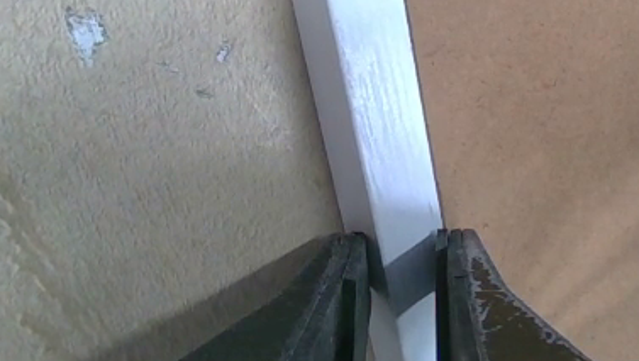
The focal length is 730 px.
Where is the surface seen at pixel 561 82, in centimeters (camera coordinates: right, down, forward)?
(5.6, -2.2, 16.0)

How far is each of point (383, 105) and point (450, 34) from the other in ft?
0.069

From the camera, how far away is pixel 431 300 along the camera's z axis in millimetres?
105

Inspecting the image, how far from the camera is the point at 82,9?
0.120 metres

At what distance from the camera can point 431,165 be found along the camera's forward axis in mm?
146

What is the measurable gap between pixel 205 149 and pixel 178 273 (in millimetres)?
23

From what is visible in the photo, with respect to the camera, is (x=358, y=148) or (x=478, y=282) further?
(x=358, y=148)

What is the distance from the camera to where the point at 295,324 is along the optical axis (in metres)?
0.098

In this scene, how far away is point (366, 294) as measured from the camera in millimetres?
108

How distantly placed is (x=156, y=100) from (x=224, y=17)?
1.8 centimetres

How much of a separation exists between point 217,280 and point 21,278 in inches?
1.30

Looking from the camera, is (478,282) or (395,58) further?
(395,58)

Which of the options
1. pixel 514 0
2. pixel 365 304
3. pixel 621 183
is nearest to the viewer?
pixel 365 304

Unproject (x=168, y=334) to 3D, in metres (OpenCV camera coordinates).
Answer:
(-0.027, 0.028, 0.142)

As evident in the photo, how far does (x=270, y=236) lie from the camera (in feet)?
0.479

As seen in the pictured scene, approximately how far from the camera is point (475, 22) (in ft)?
0.475

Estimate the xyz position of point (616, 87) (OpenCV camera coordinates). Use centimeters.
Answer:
(7.3, -2.3, 17.0)

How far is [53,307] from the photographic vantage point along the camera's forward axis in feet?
0.430

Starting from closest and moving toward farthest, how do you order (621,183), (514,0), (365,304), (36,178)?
(365,304)
(36,178)
(514,0)
(621,183)

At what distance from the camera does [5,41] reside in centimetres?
11.6

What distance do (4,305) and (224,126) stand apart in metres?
0.045

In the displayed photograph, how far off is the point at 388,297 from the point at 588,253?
3.73 inches

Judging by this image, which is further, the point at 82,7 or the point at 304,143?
the point at 304,143
